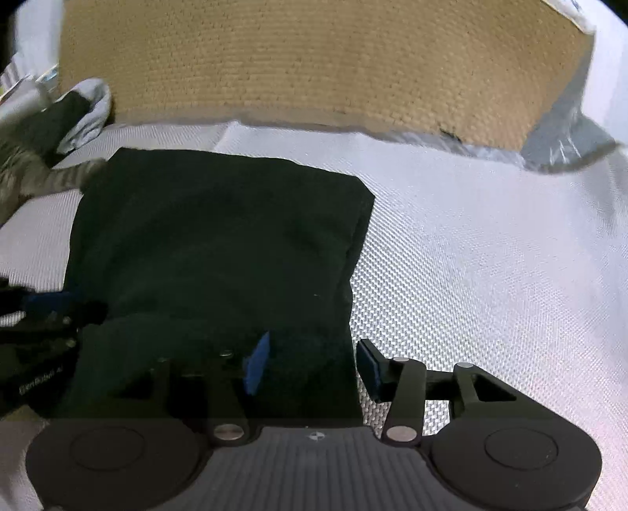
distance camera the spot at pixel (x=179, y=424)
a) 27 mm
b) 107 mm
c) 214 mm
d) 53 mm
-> d)
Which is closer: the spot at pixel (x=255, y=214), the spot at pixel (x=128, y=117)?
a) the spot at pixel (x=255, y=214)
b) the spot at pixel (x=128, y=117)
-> a)
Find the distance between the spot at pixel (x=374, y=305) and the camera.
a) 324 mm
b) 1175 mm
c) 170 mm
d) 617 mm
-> c)
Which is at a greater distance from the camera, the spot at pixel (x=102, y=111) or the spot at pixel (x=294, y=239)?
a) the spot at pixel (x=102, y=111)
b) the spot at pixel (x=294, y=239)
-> a)
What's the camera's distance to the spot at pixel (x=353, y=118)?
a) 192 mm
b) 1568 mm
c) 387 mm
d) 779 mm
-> c)
